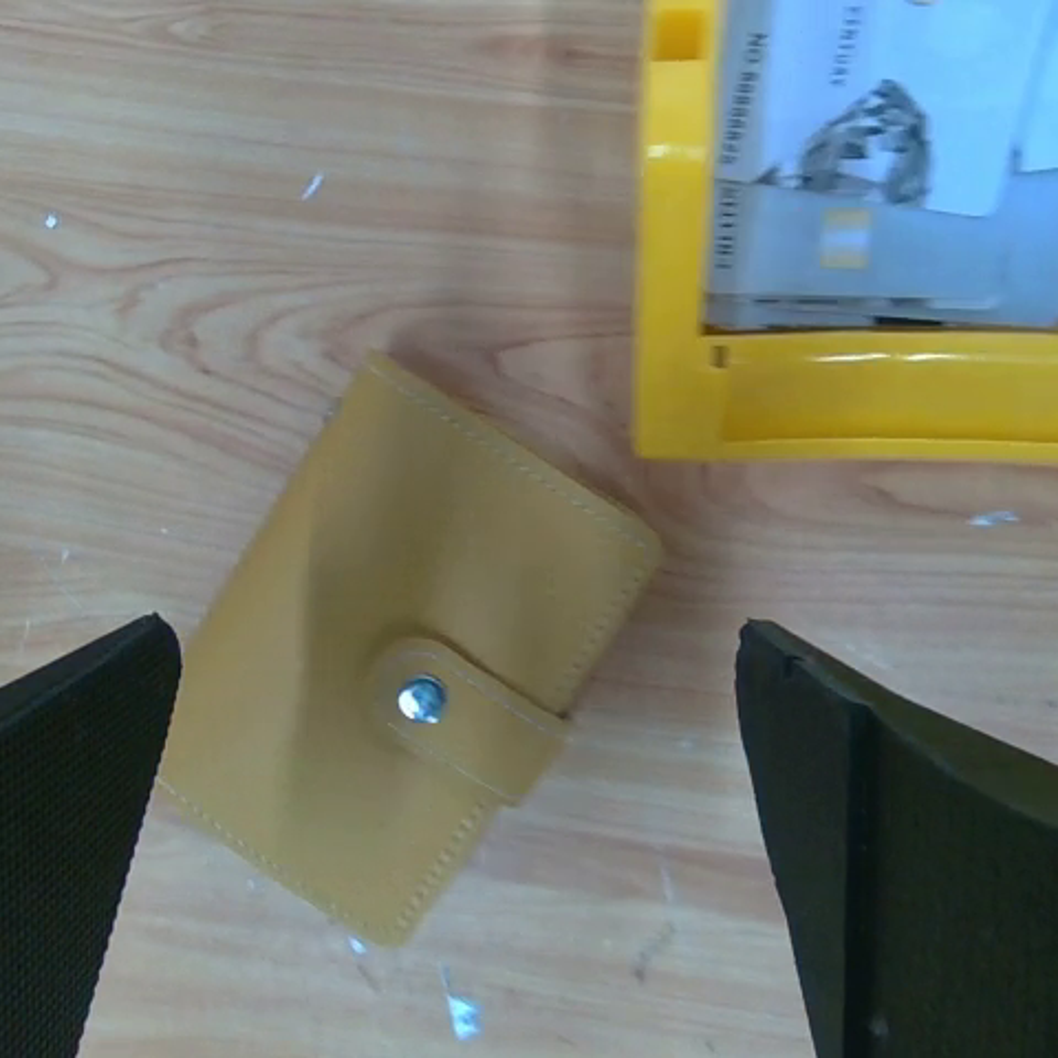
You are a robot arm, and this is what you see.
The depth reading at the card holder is 19.0 cm.
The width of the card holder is 7.7 cm.
